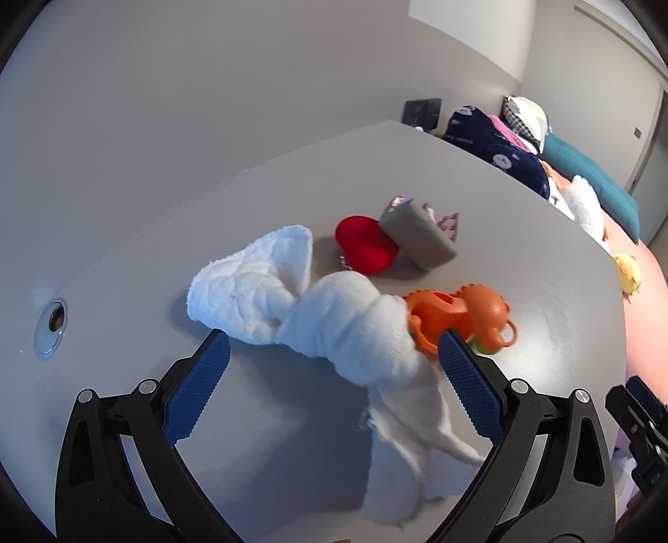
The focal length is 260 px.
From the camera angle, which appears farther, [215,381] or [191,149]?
[191,149]

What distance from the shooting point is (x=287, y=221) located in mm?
220

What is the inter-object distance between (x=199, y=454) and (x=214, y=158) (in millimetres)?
261

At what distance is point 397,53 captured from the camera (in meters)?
0.314

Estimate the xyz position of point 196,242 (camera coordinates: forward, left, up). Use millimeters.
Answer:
(198, 119, 21)

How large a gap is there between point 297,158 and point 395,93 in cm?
25.8

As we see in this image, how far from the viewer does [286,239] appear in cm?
16.3

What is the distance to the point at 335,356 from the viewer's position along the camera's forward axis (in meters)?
0.113

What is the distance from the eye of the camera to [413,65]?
0.362 metres

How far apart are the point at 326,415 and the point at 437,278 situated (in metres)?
0.129

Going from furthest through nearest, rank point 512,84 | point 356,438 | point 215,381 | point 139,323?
point 512,84 → point 139,323 → point 356,438 → point 215,381

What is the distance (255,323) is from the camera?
0.131 metres

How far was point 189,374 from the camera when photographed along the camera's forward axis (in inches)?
2.87

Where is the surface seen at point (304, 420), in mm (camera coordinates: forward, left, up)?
(120, 17, -83)

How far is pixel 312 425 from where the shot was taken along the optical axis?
11.9 cm

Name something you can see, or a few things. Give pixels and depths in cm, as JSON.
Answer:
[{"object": "gray corner guard", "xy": [418, 234], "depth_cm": 16.6}, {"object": "white cloth", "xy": [317, 318], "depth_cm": 11.8}, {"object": "orange toy", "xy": [464, 318], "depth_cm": 14.2}]

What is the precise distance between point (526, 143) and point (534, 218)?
144.2cm

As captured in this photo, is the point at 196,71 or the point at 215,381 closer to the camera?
the point at 215,381
